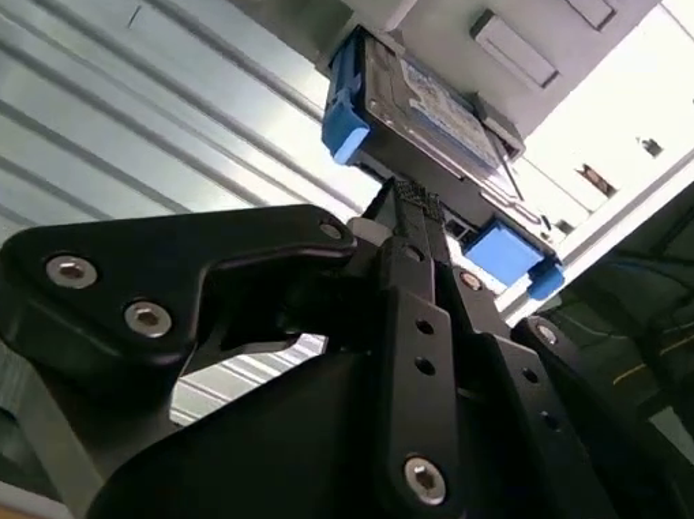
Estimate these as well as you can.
Q1. Please report the distance between the lens and the disk at [420, 109]. Give it in inches. Leave out the unit.
A1. 9.0

Q2. What's the distance to the surface at [126, 243] from the camera position in inches? Leave out the unit.
A2. 3.3

Q3. Who is nearer to the camera, the surface at [494, 199] or the surface at [420, 488]?
A3. surface at [420, 488]

